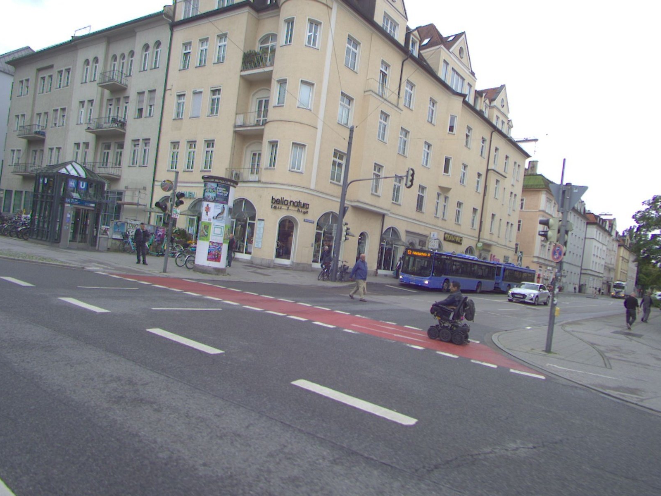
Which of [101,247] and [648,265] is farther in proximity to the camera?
[648,265]

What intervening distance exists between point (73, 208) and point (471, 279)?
89.4 feet

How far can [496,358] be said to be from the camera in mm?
8076

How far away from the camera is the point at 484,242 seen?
4621 centimetres

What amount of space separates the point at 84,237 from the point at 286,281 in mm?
11533

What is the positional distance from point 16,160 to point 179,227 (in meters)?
30.9

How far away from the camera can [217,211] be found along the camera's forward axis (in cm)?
1820

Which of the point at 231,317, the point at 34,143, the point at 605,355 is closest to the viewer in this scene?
the point at 231,317

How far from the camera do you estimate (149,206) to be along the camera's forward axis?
110 ft

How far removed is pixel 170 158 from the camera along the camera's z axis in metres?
32.9

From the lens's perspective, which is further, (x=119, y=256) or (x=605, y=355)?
(x=119, y=256)

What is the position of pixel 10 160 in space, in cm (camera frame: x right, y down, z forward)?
(-3716, -970, 4898)

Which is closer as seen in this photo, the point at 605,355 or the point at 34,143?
the point at 605,355

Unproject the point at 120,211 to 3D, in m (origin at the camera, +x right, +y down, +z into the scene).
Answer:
(-17.93, -3.02, 35.52)

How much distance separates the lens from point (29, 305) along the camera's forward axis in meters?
7.17

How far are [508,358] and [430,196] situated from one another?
30180 mm

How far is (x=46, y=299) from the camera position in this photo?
7914 millimetres

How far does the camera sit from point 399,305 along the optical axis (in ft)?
50.4

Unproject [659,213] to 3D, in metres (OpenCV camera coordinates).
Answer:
(48.13, -4.85, 58.13)

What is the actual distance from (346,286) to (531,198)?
51142 mm

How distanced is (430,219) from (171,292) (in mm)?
29884

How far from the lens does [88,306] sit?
774 centimetres

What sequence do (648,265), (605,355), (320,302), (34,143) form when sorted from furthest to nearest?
(648,265) > (34,143) > (320,302) > (605,355)
